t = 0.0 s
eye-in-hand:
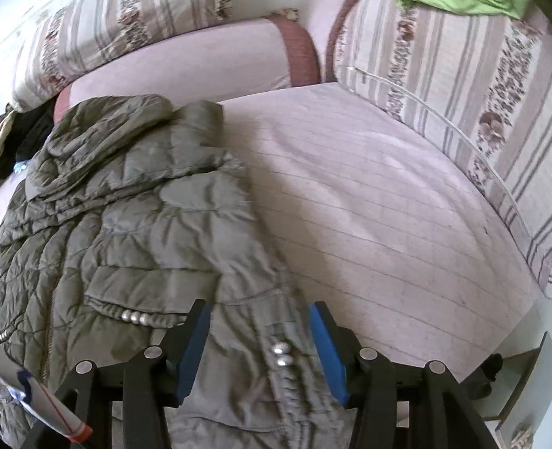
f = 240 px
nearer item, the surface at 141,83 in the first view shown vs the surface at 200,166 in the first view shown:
the surface at 200,166 in the first view shown
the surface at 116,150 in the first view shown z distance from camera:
11 inches
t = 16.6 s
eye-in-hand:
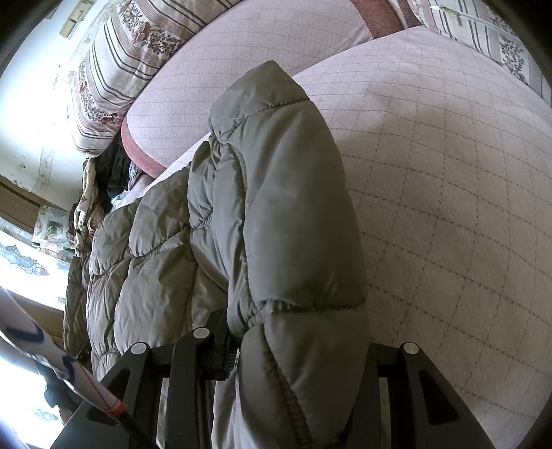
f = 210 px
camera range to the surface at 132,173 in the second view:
23 inches
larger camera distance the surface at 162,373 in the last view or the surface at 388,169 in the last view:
the surface at 388,169 in the last view
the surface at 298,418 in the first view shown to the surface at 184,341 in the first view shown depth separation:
2 inches
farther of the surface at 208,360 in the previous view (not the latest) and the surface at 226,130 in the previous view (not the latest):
the surface at 226,130 in the previous view (not the latest)
